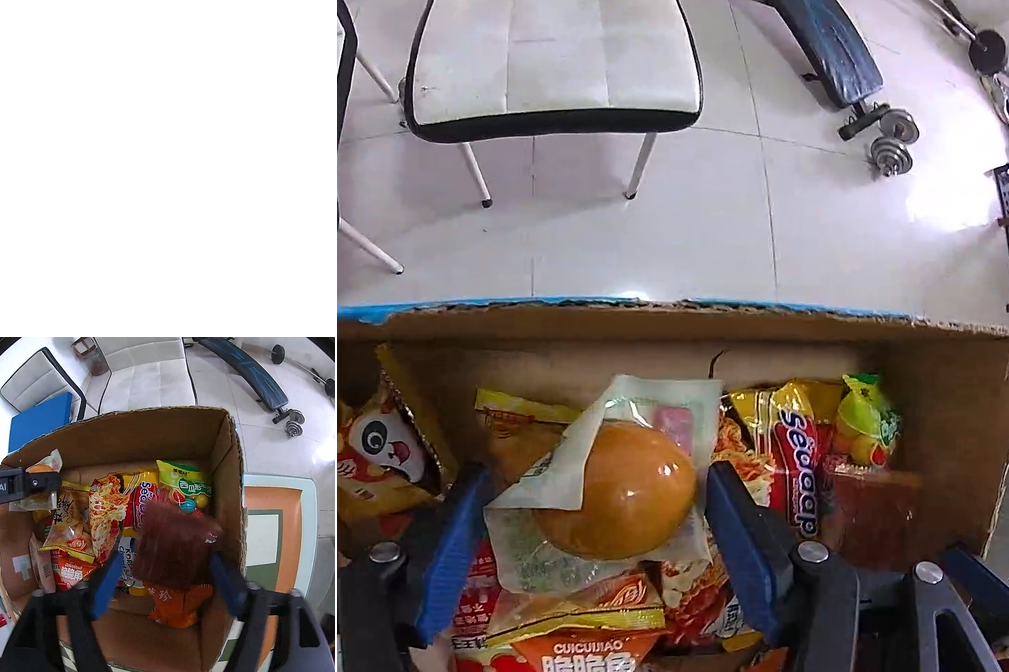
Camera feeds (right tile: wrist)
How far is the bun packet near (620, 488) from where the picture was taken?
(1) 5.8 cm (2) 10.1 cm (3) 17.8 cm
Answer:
(2) 10.1 cm
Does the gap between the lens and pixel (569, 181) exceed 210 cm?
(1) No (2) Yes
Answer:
(1) No
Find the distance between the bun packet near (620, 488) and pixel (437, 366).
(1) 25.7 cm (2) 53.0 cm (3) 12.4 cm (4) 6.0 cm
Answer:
(3) 12.4 cm
